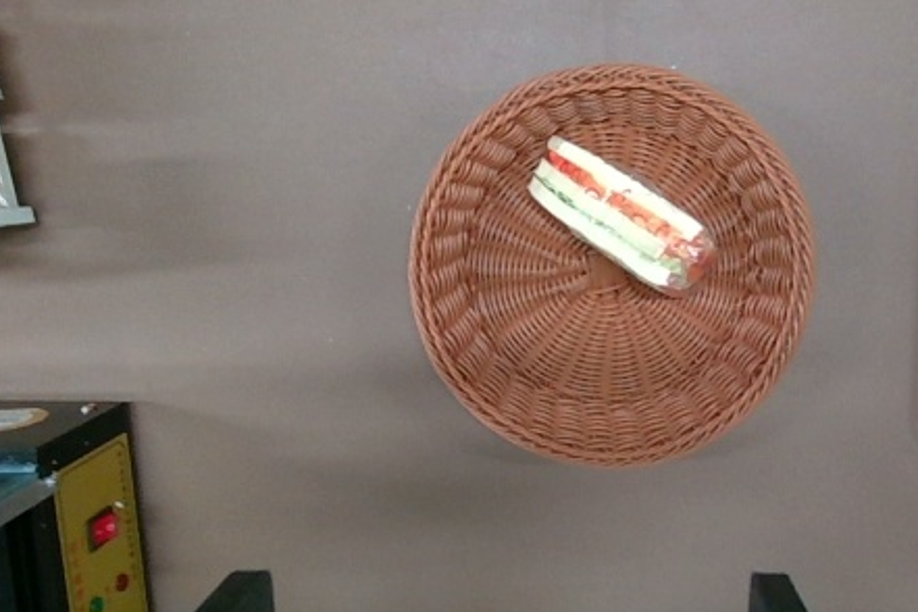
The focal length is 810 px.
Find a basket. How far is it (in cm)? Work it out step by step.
Pixel: (511, 359)
Edge pixels: (453, 389), (771, 141)
Apparent size = √((771 - 453)² + (389 - 141)²) = 403 px
True size ≈ 29.3 cm
Distance = focal length · true size / apparent size = 810 · 29.3 / 403 = 58.9 cm
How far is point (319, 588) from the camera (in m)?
0.695
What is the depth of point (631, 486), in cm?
67.5
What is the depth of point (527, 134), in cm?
59.3
